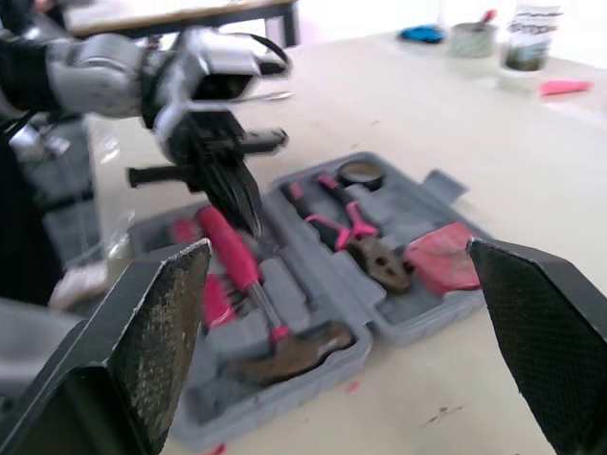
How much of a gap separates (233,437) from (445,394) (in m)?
0.12

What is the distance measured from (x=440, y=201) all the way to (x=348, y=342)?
0.15 meters

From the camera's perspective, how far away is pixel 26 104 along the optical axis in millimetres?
338

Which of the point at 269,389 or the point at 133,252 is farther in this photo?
the point at 133,252

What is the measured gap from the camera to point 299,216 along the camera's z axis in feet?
1.03

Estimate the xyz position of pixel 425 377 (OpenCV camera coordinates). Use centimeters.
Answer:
(7.1, 8.7, 21.6)

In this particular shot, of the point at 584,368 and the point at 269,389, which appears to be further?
the point at 269,389

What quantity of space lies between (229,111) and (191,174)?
0.182ft

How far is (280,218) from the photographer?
1.015ft

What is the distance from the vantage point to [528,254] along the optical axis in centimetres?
7.9

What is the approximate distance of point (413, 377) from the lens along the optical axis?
217 millimetres

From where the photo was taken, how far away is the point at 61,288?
1.00 meters

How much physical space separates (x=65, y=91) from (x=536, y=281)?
0.38 meters

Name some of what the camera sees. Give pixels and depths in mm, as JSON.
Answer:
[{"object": "hammer", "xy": [236, 261], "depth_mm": 275}]

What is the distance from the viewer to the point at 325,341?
8.74 inches

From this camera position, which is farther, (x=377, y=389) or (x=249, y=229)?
(x=249, y=229)

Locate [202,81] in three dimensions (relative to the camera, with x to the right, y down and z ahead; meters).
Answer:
(-0.070, -0.100, 0.257)

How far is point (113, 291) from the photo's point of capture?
0.07 m
